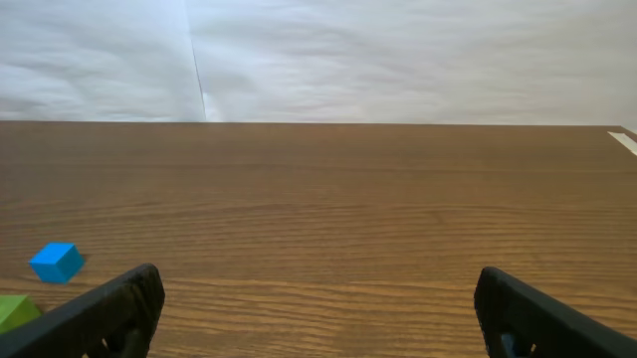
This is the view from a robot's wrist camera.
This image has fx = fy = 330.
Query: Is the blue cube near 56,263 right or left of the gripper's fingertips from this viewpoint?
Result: left
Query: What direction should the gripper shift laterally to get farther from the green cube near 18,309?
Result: right
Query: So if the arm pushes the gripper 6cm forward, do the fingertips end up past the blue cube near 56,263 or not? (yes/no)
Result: no
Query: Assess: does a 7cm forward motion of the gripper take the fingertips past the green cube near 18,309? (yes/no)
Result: no
